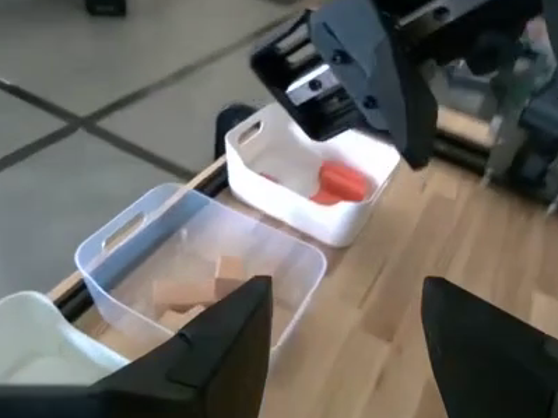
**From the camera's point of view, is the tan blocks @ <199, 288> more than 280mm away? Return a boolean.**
True

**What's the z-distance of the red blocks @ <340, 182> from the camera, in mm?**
It's roughly 607mm from the lens.

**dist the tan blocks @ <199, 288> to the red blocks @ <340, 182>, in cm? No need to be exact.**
About 25cm apart.

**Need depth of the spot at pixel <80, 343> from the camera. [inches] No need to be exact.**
15in from the camera.

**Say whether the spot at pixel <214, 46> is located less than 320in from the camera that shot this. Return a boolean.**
True

